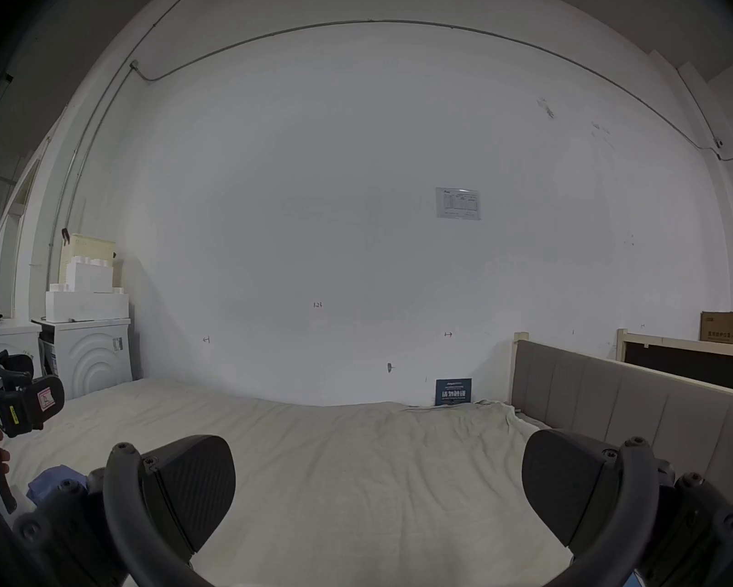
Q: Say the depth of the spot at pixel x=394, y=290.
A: The spot at pixel x=394, y=290 has a depth from the camera of 117.9 centimetres.
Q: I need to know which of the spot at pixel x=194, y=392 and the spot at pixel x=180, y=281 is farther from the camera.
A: In this photo, of the spot at pixel x=194, y=392 and the spot at pixel x=180, y=281, the more distant one is the spot at pixel x=180, y=281.
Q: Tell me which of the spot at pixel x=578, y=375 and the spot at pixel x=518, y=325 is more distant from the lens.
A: Out of the spot at pixel x=578, y=375 and the spot at pixel x=518, y=325, the one further from the camera is the spot at pixel x=518, y=325.
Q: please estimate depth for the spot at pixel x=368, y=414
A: From the viewpoint of this photo, the spot at pixel x=368, y=414 is 99.2 centimetres away.
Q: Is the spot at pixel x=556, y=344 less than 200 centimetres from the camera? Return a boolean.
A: true
